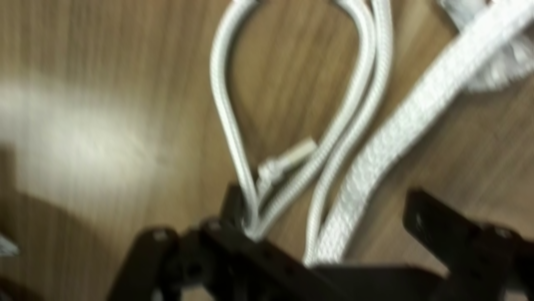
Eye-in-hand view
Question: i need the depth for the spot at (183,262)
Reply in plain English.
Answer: The estimated depth of the spot at (183,262) from the camera is 11 centimeters.

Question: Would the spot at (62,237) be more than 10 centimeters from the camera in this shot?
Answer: yes

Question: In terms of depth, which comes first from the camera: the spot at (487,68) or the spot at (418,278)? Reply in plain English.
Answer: In the comparison between the spot at (487,68) and the spot at (418,278), the closer to the camera is the spot at (418,278).

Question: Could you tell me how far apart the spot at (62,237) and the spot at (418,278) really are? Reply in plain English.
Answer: A string stretched from the spot at (62,237) to the spot at (418,278) would measure 19 centimeters.

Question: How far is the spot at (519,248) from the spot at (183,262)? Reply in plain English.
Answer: The distance of the spot at (519,248) from the spot at (183,262) is about 12 centimeters.

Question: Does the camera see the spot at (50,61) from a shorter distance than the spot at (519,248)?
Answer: no

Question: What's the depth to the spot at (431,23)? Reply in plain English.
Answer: Judging by eye, the spot at (431,23) is 13 centimeters from the camera.

